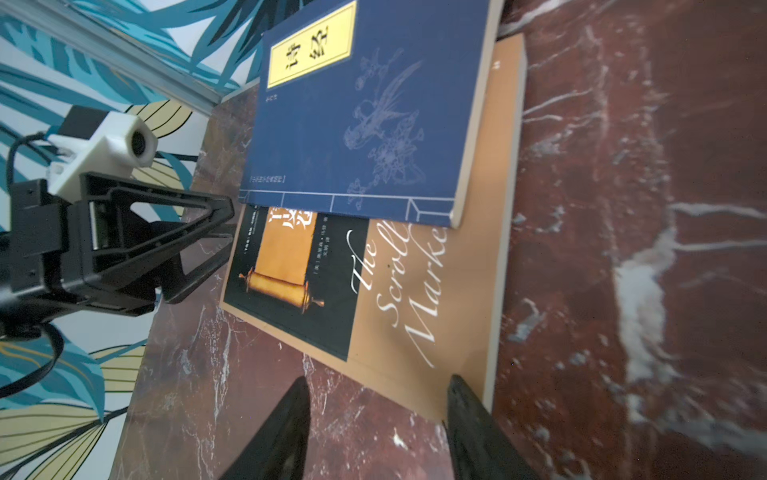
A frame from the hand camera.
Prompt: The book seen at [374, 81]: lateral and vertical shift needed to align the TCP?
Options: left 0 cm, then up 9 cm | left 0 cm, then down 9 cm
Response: left 0 cm, then up 9 cm

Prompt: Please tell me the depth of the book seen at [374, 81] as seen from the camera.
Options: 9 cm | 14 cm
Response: 14 cm

